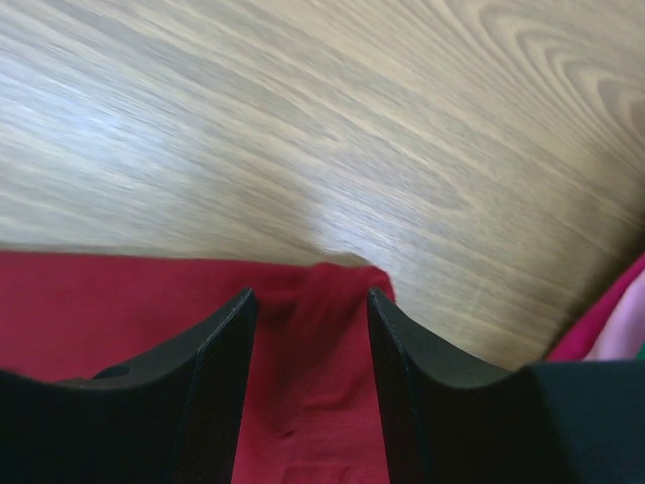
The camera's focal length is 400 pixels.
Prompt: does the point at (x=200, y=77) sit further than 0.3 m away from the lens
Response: No.

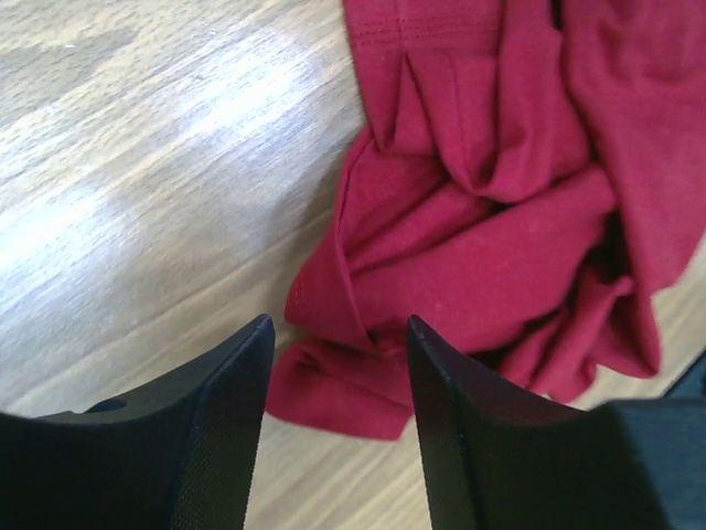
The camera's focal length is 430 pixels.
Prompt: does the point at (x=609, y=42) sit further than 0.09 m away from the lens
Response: Yes.

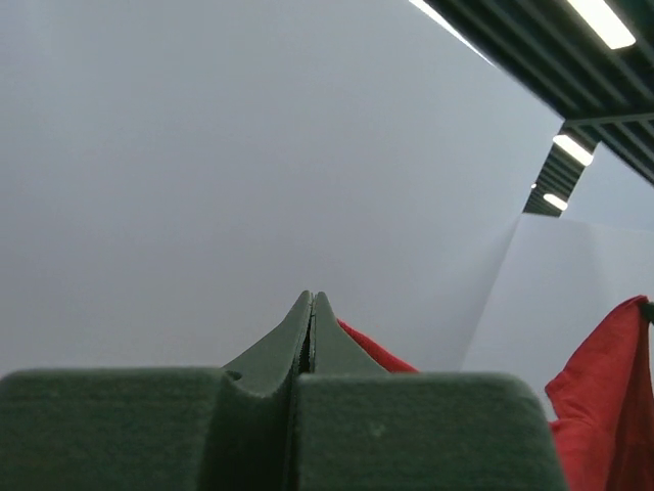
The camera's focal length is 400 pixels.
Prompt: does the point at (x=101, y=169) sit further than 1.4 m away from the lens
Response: No.

